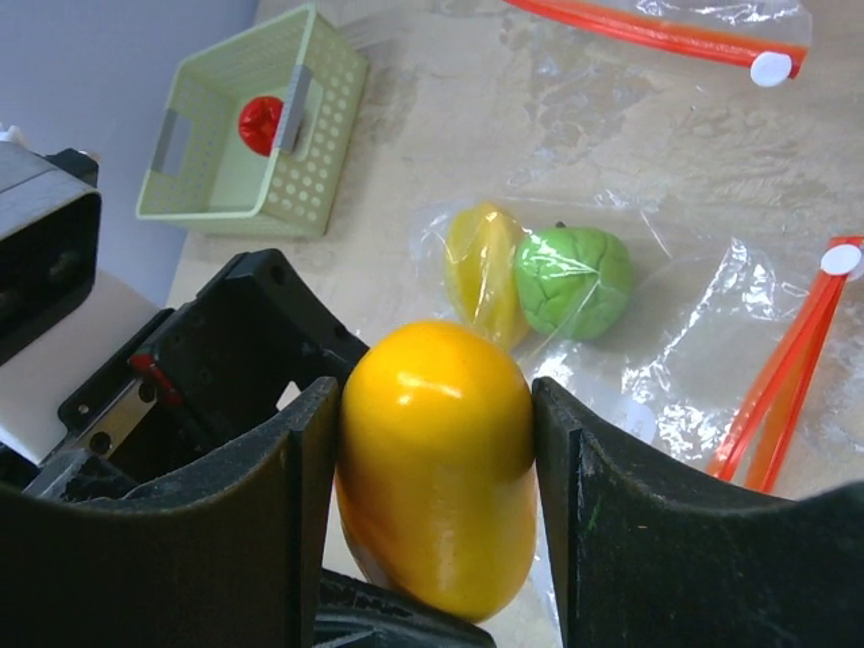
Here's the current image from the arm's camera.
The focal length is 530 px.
1. Give your best guess for how wide the green fruit at (574,270) is. Answer in a sentence.
The span of the green fruit at (574,270) from edge to edge is 6.3 centimeters.
2. Find the distance between the orange zip strip at (672,37) and the camera. Answer in a sentence.
In camera coordinates, the orange zip strip at (672,37) has a depth of 25.6 centimeters.
3. How much distance lies between the orange zip strip at (672,37) and the green fruit at (574,270), point to point? Answer in a sentence.
The segment joining the orange zip strip at (672,37) and the green fruit at (574,270) has a length of 12.2 centimeters.
